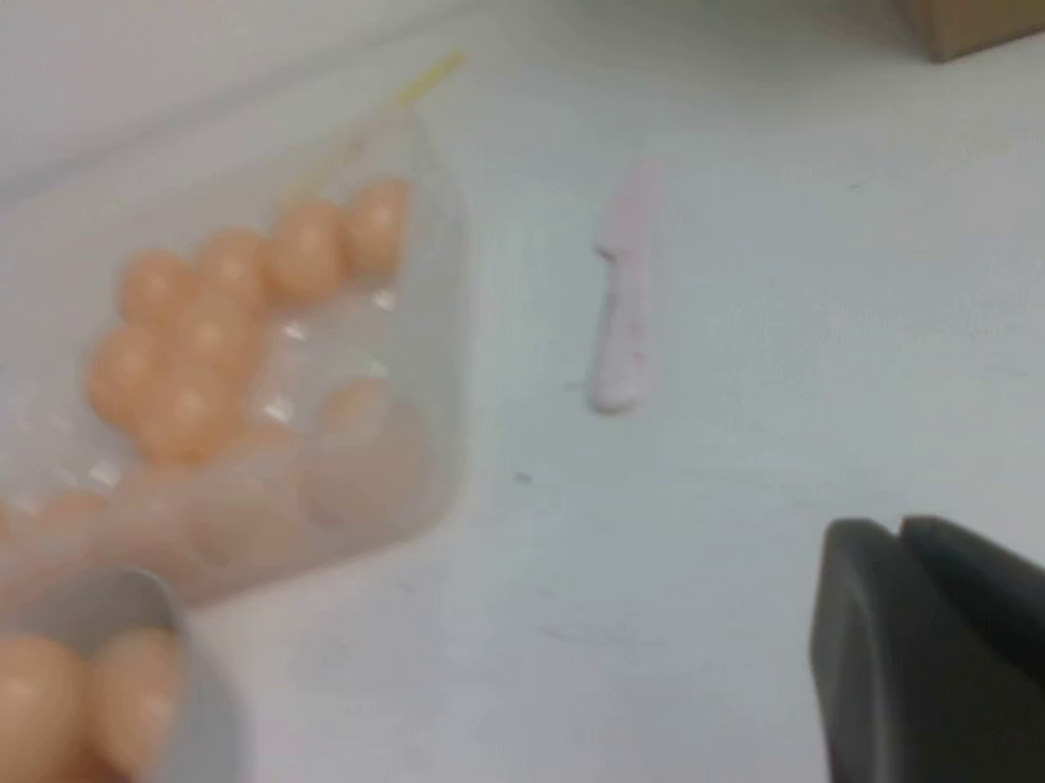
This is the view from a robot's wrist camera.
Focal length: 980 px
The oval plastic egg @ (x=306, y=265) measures 3.5 cm across.
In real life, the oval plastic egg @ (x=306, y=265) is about 5.1 cm long.
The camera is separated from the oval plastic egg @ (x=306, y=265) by 48.9 cm.
